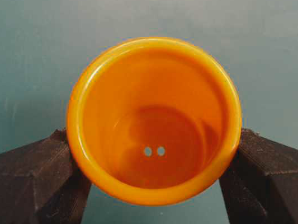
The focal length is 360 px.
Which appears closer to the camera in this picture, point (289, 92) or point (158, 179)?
point (158, 179)

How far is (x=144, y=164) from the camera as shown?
0.153m

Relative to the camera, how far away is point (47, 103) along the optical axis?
0.212m

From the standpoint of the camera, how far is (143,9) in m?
0.237

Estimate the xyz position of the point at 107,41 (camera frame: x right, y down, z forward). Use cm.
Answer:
(-2.7, -4.5, 22.7)

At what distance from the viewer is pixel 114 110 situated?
0.146 metres

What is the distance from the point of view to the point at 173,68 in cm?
13.3

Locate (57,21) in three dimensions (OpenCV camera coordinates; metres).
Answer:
(-0.059, -0.058, 0.230)

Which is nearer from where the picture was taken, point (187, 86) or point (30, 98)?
point (187, 86)

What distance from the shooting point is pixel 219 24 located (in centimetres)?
23.4

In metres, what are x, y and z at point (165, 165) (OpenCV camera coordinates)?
(0.007, 0.023, 0.153)

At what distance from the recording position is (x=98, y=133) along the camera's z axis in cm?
13.6

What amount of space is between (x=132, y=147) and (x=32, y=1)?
13.8 centimetres

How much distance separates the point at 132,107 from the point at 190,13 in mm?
111

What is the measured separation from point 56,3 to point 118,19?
0.043 metres

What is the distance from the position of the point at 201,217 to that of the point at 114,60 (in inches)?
4.85

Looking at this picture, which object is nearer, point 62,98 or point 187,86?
point 187,86

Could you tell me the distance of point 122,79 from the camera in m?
0.135

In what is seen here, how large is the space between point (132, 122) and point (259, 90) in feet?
0.334

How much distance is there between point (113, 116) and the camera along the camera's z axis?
149mm

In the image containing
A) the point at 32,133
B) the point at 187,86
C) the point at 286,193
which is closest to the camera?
the point at 286,193

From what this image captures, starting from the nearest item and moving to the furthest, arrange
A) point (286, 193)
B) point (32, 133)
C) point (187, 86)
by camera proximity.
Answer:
point (286, 193), point (187, 86), point (32, 133)
